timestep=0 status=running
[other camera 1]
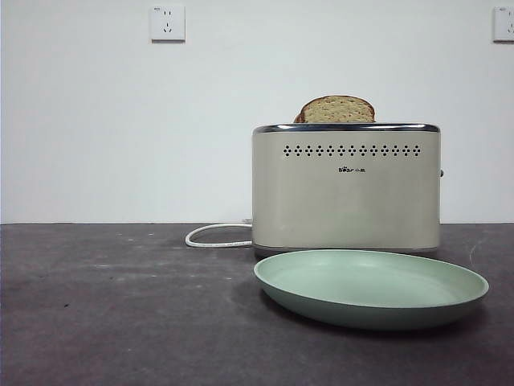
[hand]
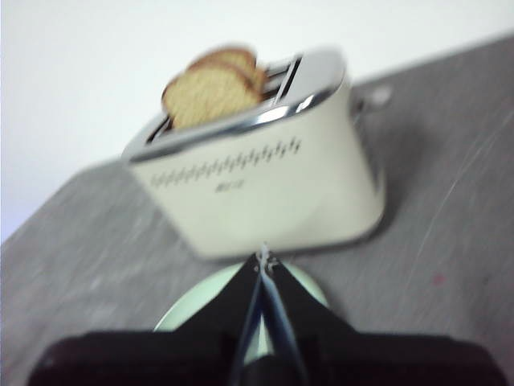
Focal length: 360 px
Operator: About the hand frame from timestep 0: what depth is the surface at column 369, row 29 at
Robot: ~64 cm
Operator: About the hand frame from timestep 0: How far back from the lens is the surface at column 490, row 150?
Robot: ~41 cm
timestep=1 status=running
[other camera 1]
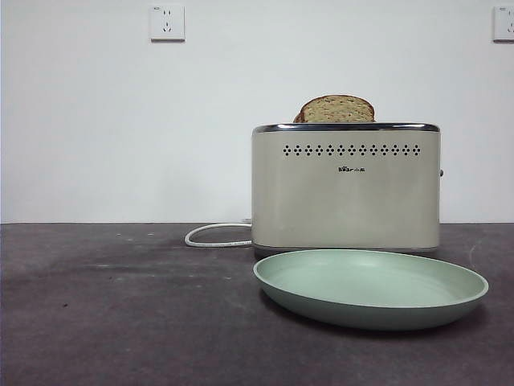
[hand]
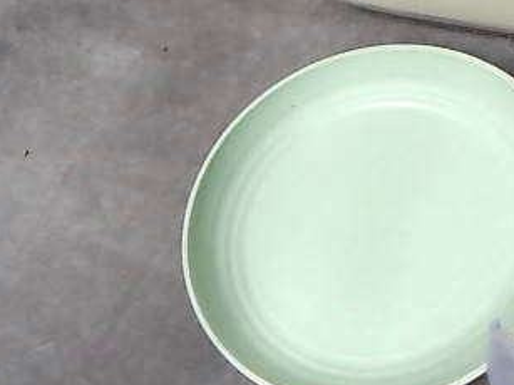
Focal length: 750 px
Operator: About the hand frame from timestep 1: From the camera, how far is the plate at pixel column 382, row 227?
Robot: ~39 cm
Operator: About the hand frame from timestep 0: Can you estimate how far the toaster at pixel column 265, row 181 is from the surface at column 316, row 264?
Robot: ~12 cm
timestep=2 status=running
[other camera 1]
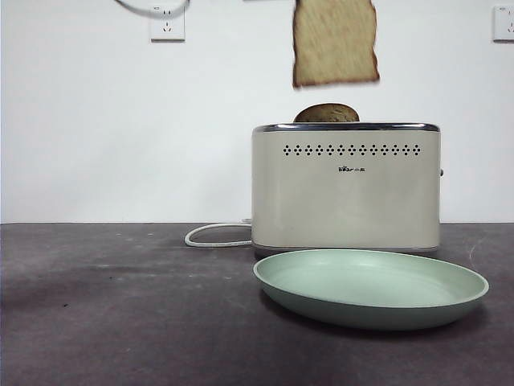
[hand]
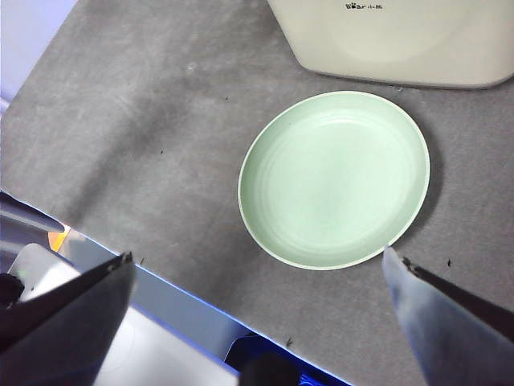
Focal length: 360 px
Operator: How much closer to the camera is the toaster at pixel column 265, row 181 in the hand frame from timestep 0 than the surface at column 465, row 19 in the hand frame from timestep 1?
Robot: 7 cm
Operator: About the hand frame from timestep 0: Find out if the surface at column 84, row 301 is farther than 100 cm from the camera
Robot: No
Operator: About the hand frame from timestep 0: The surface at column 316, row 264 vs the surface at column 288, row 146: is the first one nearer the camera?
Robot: No
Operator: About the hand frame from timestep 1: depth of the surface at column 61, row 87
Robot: ~53 cm
